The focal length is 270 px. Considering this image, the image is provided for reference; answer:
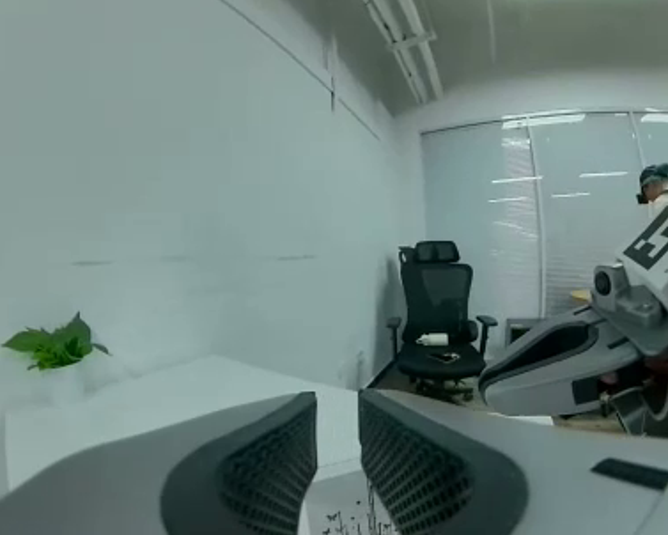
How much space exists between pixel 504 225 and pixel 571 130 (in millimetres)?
1071

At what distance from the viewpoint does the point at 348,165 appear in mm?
1601

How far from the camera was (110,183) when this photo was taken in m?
0.539

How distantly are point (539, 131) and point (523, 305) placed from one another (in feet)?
4.989

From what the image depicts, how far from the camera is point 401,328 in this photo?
2.206 m

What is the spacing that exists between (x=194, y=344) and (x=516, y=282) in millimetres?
2363

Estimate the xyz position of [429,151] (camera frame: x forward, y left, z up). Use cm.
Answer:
(227.6, -88.0, 107.2)

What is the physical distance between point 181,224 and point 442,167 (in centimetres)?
222.3

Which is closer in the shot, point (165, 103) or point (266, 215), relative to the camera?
point (165, 103)

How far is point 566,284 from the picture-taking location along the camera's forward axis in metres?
1.828

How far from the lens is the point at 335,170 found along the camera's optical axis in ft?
4.812

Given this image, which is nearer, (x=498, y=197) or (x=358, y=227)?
(x=358, y=227)

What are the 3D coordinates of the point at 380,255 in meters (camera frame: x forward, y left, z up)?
(2.003, -0.349, 0.087)

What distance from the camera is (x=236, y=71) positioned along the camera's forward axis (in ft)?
2.820

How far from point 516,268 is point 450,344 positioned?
1006 mm

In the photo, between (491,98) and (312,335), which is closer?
(312,335)

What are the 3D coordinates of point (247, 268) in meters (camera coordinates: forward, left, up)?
(0.934, 0.311, -0.003)

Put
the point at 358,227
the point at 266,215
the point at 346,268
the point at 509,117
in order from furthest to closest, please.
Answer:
the point at 509,117 > the point at 358,227 > the point at 346,268 > the point at 266,215

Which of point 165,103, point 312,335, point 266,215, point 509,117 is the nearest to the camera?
point 165,103

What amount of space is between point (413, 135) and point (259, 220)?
1990mm

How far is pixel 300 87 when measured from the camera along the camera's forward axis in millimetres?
1191

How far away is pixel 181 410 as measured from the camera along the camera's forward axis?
1.517 ft

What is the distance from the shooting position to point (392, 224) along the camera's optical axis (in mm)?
2245
